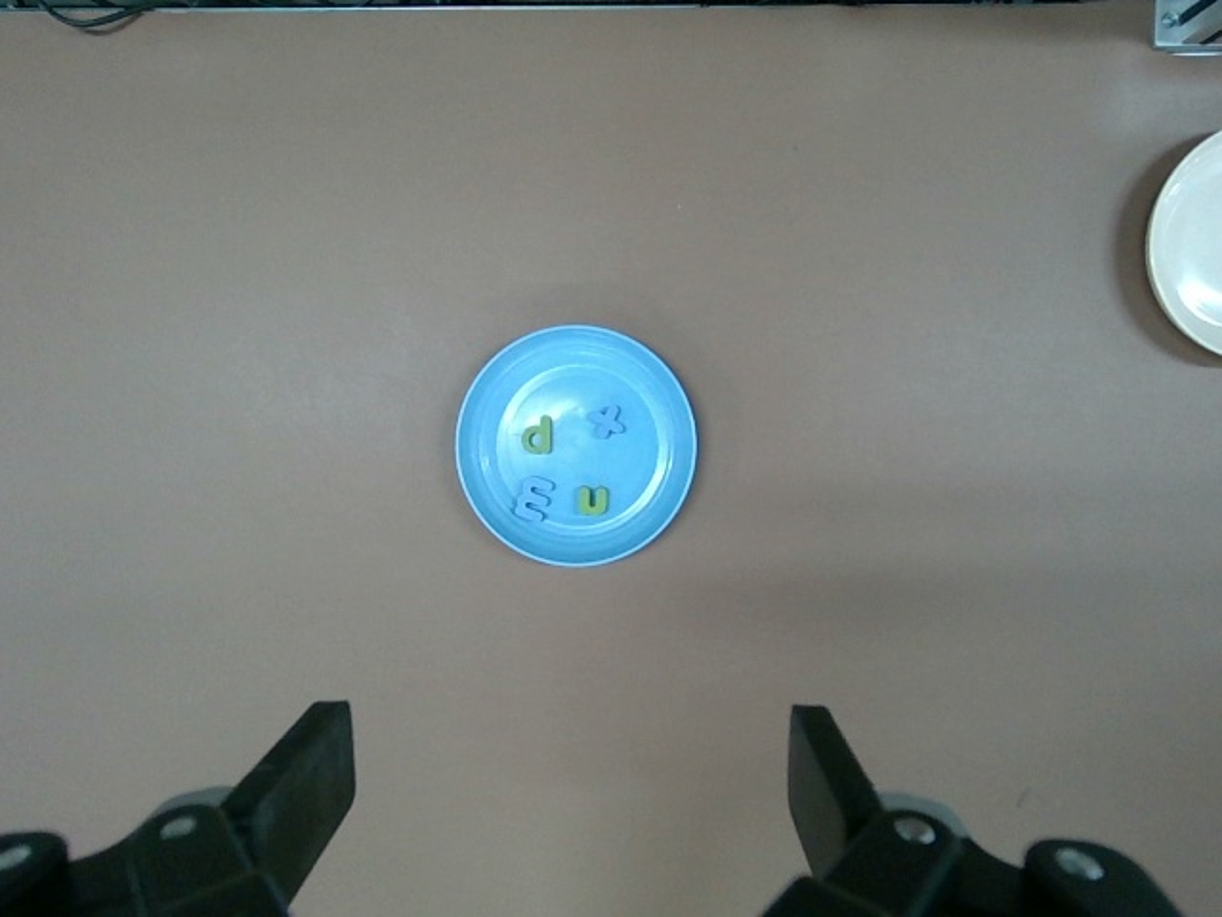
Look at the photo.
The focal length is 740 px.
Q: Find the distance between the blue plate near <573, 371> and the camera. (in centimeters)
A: It's about 63.1 centimeters away.
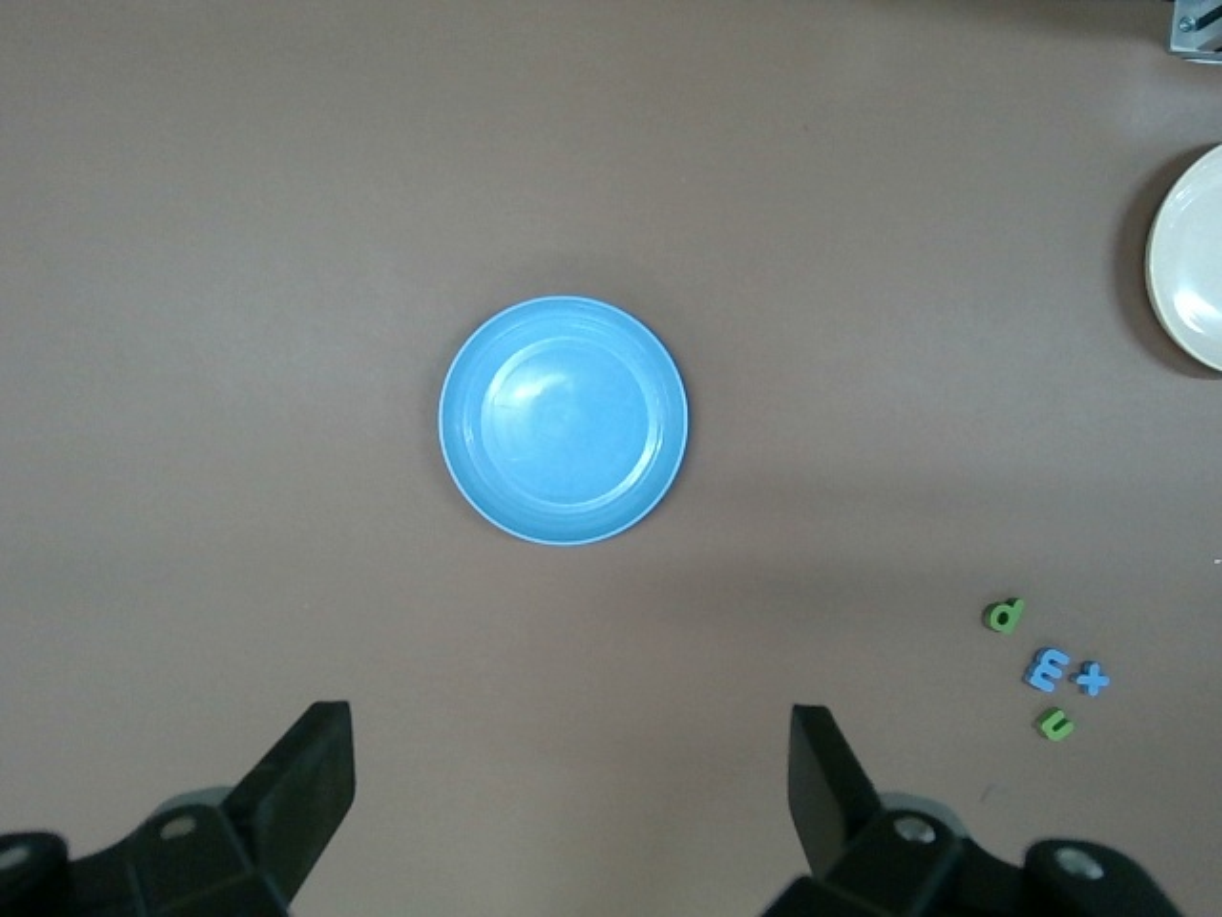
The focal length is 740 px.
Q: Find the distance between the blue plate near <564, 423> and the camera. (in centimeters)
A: It's about 61.5 centimeters away.
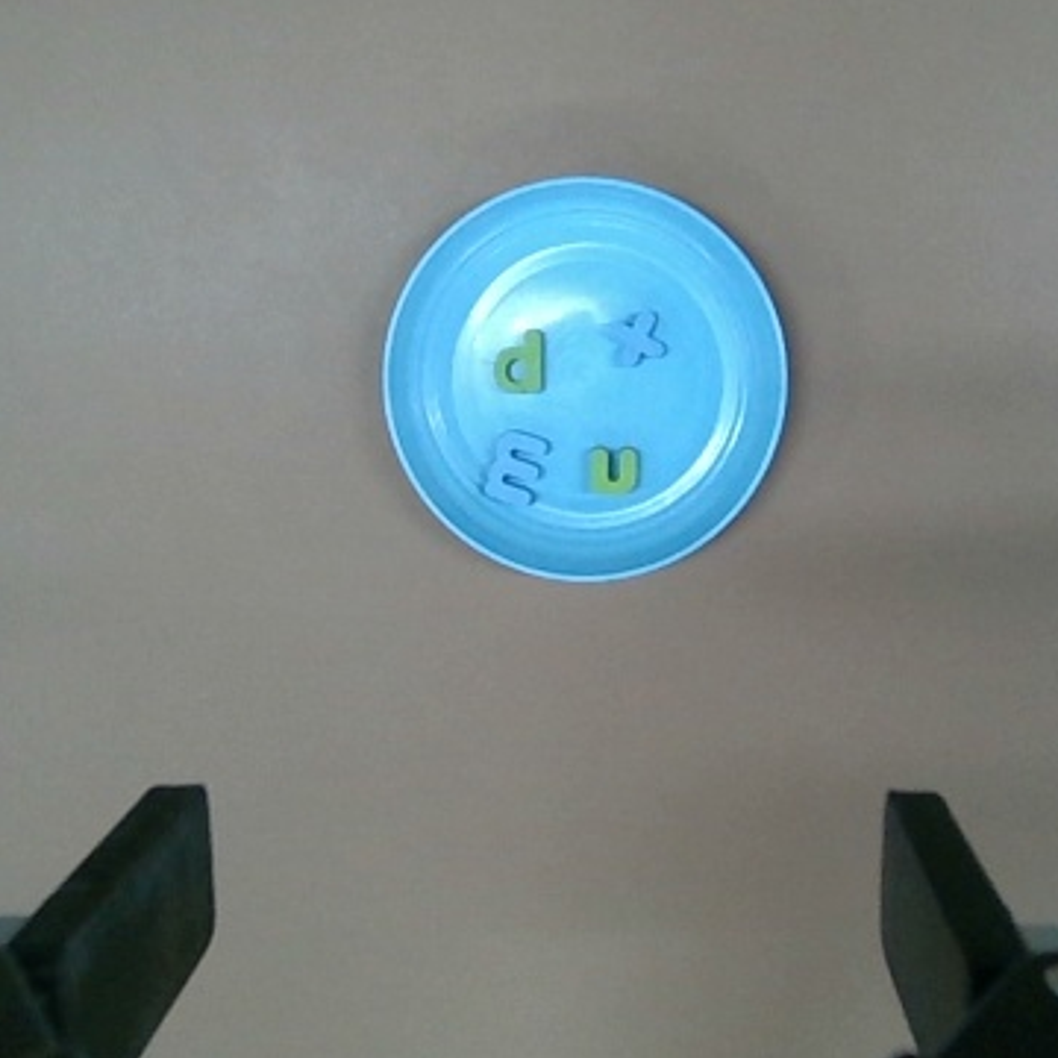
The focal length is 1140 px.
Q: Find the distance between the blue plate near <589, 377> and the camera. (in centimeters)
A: It's about 58.3 centimeters away.
